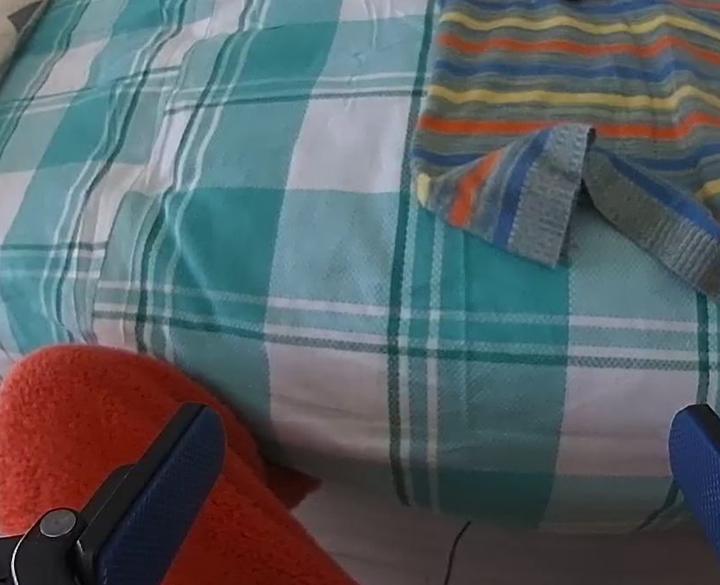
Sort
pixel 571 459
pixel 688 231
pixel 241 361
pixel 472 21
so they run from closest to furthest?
pixel 688 231
pixel 571 459
pixel 241 361
pixel 472 21

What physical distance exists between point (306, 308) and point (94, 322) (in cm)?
16.0

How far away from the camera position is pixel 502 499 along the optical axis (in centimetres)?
32.3

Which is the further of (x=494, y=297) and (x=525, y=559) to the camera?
(x=525, y=559)

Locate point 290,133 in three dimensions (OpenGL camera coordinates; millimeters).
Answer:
(-50, 109, -361)

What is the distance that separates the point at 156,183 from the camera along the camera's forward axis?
373 mm

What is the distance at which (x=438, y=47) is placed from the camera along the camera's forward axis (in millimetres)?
359

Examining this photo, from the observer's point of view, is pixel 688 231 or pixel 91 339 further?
pixel 91 339

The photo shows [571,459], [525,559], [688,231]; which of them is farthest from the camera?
[525,559]

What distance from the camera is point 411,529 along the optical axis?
692 millimetres

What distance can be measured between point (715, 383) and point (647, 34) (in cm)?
26.3

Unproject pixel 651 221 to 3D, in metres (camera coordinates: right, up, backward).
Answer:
(0.167, 0.040, -0.274)

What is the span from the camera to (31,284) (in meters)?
0.37

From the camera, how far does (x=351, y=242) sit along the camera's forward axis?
0.32 meters

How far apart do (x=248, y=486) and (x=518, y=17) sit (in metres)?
0.37

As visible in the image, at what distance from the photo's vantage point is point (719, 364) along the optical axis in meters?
0.25

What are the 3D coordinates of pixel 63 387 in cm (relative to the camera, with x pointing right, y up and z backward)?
(-15.3, -5.0, -24.3)

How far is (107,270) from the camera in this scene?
0.35 m

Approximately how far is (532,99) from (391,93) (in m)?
0.10

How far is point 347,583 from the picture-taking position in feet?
0.77

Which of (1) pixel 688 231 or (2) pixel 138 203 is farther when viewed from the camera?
(2) pixel 138 203

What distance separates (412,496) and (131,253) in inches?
10.01

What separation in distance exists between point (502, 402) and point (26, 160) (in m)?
0.46
